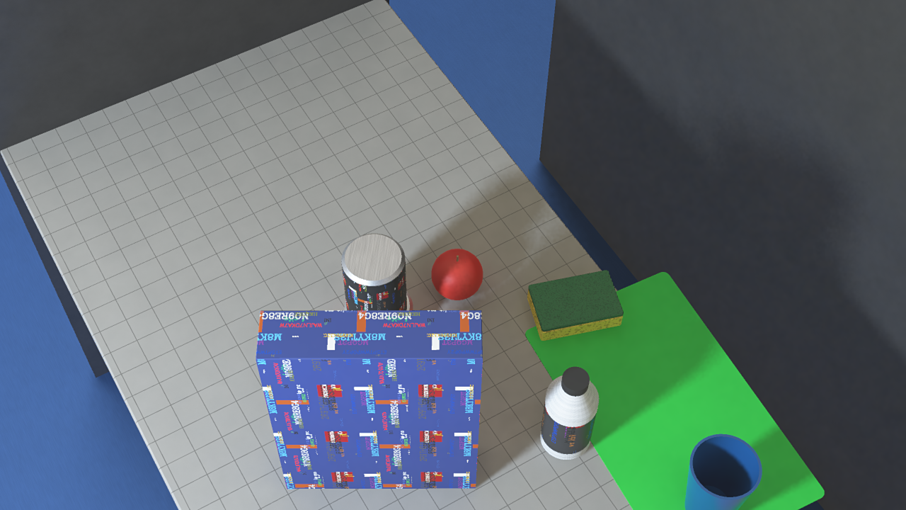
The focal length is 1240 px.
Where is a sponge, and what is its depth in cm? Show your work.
Pixel: (575, 305)
Endpoints: (532, 313), (617, 296)
Span in the image = √((617 - 532)² + (313 - 296)²) = 87 px
Real span ≈ 10.9 cm
Depth = focal length · real span / span in the image = 1240 · 10.9 / 87 = 155.4 cm
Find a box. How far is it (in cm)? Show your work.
Pixel: (373, 397)
Endpoints: (265, 399), (480, 399)
Span in the image = 480 - 265 = 215 px
Real span ≈ 21.6 cm
Depth = focal length · real span / span in the image = 1240 · 21.6 / 215 = 124.6 cm
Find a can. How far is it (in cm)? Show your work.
Pixel: (374, 273)
Endpoints: (342, 272), (405, 272)
Span in the image = 405 - 342 = 63 px
Real span ≈ 7.1 cm
Depth = focal length · real span / span in the image = 1240 · 7.1 / 63 = 139.7 cm
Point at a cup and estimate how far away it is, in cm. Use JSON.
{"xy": [721, 473], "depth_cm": 140.6}
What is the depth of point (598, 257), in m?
2.382
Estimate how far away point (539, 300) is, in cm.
154.4
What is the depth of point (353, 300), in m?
1.464
